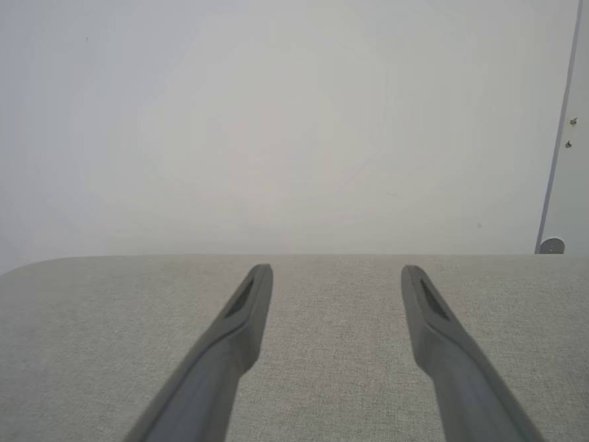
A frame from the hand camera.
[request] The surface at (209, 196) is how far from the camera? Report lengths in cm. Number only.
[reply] 66.9
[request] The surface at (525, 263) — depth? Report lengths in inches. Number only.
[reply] 14.0
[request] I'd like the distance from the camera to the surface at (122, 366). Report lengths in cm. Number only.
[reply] 31.2
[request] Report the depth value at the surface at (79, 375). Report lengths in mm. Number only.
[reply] 311
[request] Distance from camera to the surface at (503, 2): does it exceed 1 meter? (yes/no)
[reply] no
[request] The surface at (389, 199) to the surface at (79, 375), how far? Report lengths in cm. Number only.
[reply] 49.2
